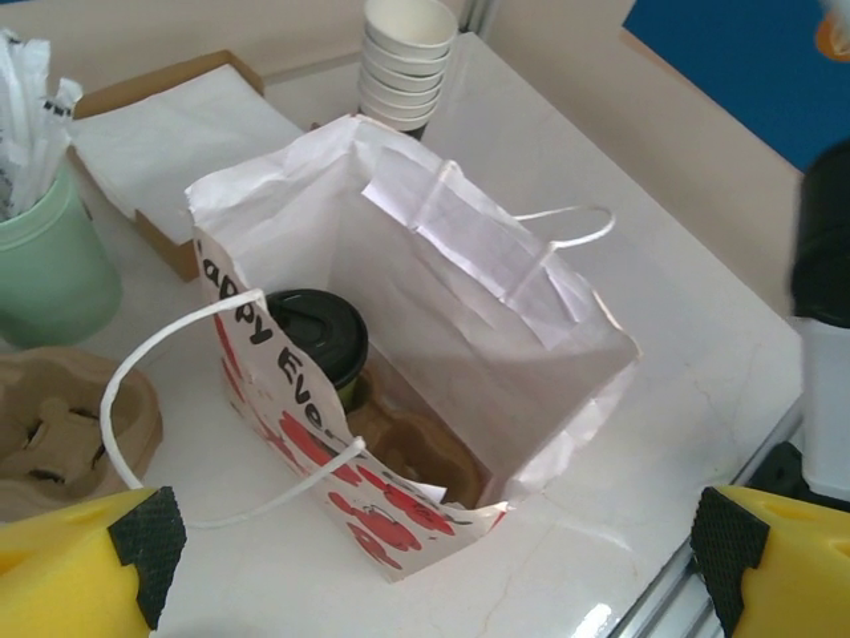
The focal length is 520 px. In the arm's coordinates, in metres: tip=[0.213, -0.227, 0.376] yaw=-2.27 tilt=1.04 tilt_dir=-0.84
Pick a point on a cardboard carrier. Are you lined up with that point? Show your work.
Cardboard carrier: at (60, 432)
Spot straight below the gripper: (321, 620)
Error right in the image ≈ -0.194 m
Error up in the image ≈ 0.108 m
Image right, in the arm's axes = (cos(yaw), sin(yaw)) = (cos(-2.27), sin(-2.27)) = (-0.644, -0.765)
Image up, in the arm's axes = (-sin(yaw), cos(yaw)) = (0.765, -0.644)
Move = error right · image right + error up · image up = -0.194 · (-0.644, -0.765) + 0.108 · (0.765, -0.644) = (0.208, 0.079) m
New position = tip + move = (0.213, -0.227) + (0.208, 0.079) = (0.421, -0.148) m
Length of the move = √(0.208² + 0.079²) = 0.222 m
Lined up (within 0.02 m)? 0.222 ≥ 0.02, so no
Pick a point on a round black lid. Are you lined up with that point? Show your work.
Round black lid: at (318, 335)
Spot straight below the gripper: (321, 620)
Error right in the image ≈ -0.027 m
Error up in the image ≈ 0.168 m
Image right, in the arm's axes = (cos(yaw), sin(yaw)) = (cos(-2.27), sin(-2.27)) = (-0.644, -0.765)
Image up, in the arm's axes = (-sin(yaw), cos(yaw)) = (0.765, -0.644)
Move = error right · image right + error up · image up = -0.027 · (-0.644, -0.765) + 0.168 · (0.765, -0.644) = (0.146, -0.088) m
New position = tip + move = (0.213, -0.227) + (0.146, -0.088) = (0.359, -0.315) m
Length of the move = √(0.146² + (-0.088)²) = 0.170 m
Lined up (within 0.02 m)? 0.170 ≥ 0.02, so no
